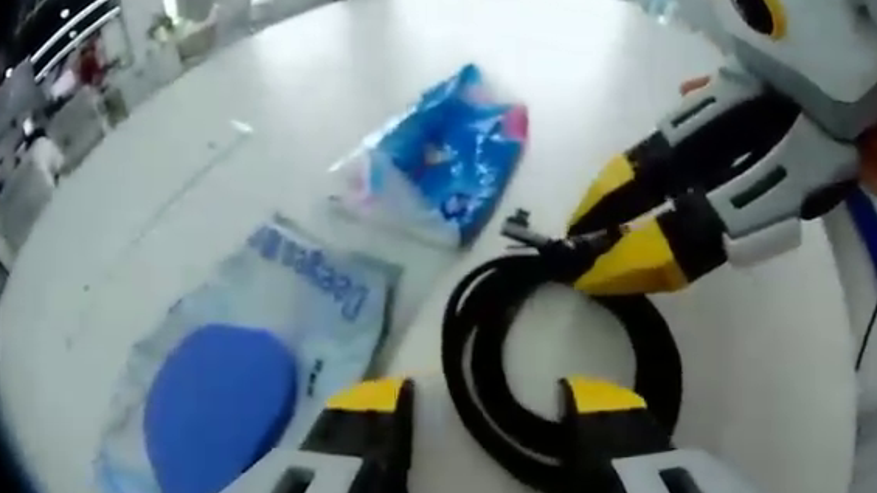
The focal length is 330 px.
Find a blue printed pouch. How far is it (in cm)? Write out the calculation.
Pixel: (432, 166)
Opposite edges: (393, 119), (489, 215)
Span in the image = sqrt((489 - 393)**2 + (215 - 119)**2) = 136 px
Real span ~ 7.6 cm
Distance from the camera = focal length * real span / span in the image = 330 * 7.6 / 136 = 18.4 cm
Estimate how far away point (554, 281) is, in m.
0.158
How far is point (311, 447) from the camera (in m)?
0.066
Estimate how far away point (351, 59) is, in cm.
35.8
